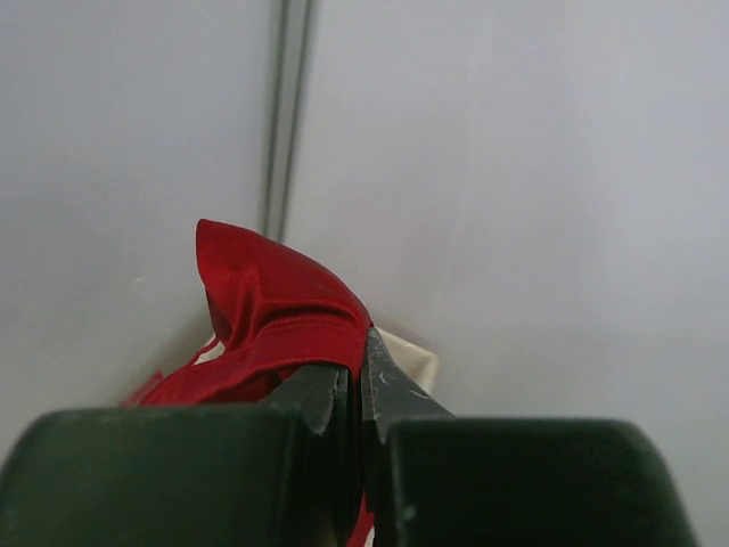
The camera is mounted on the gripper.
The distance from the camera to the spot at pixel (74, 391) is 419 mm.
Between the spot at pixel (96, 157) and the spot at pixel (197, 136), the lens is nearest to the spot at pixel (96, 157).
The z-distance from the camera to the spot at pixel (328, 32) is 398 mm.
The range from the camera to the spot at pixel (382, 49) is 385 mm.
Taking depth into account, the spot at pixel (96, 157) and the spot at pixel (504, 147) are 323 mm apart.
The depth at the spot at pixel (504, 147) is 390 mm.
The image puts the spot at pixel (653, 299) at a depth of 410 mm.
